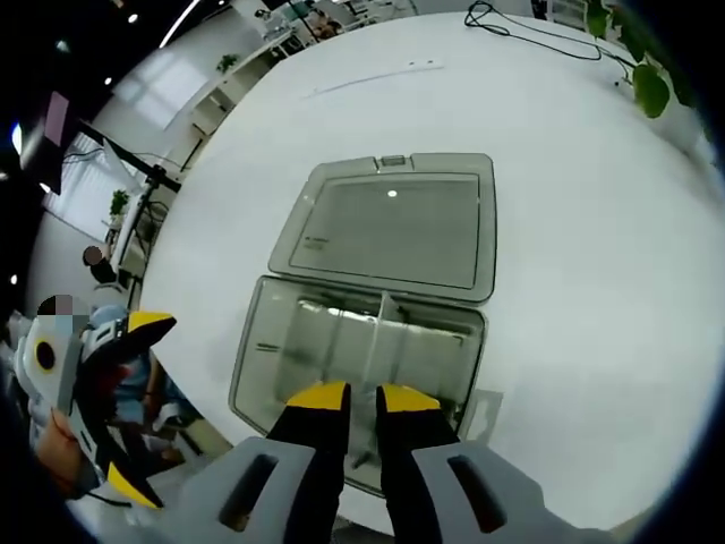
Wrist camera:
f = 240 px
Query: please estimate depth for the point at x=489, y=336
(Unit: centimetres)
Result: 14 cm.
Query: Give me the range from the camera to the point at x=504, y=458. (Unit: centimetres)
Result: Maybe 10 cm.
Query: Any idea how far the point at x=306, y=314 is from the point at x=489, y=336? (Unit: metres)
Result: I'd say 0.15 m.
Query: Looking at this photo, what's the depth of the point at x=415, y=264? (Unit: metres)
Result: I'd estimate 0.15 m.
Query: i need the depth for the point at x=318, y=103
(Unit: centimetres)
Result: Maybe 33 cm.
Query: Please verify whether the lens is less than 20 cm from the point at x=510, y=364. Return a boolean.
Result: true
